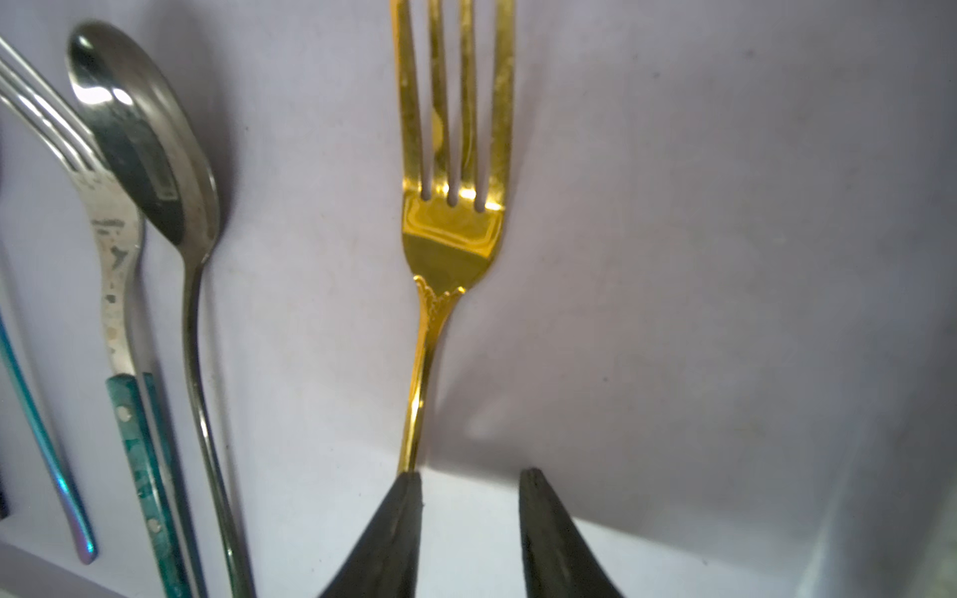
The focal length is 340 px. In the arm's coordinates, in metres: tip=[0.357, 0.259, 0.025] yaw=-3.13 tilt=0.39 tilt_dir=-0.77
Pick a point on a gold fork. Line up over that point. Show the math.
Gold fork: pixel (450, 243)
Going straight down, the gripper lands at: (476, 479)
Gap right in the image ~ -0.006 m
Gap up in the image ~ 0.064 m
Image right, in the arm's axes = (cos(yaw), sin(yaw)) = (cos(-3.13), sin(-3.13)) = (-1.000, -0.012)
Image up, in the arm's axes = (-sin(yaw), cos(yaw)) = (0.012, -1.000)
Move = gap right * image right + gap up * image up = -0.006 * (-1.000, -0.012) + 0.064 * (0.012, -1.000) = (0.007, -0.064) m
New position = tip + move = (0.357, 0.259) + (0.007, -0.064) = (0.364, 0.195) m
Length of the move = sqrt(0.007**2 + (-0.064)**2) = 0.064 m
Lined up already (within 0.02 m)? 0.064 >= 0.02, so no
